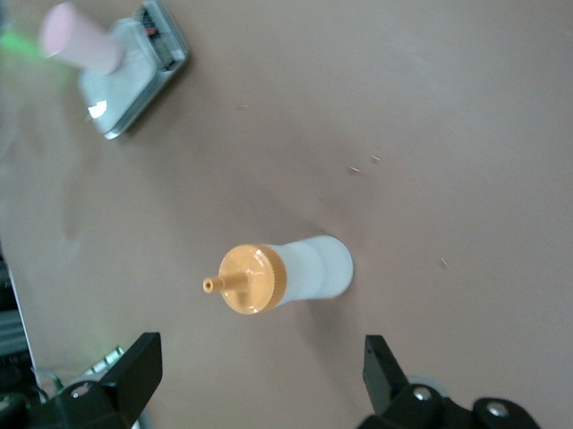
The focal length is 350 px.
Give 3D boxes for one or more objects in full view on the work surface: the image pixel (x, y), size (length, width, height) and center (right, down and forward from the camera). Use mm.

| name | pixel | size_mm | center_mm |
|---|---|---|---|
| white squeeze bottle | [252, 279] | [60, 51, 187] | [9, 54, 315] |

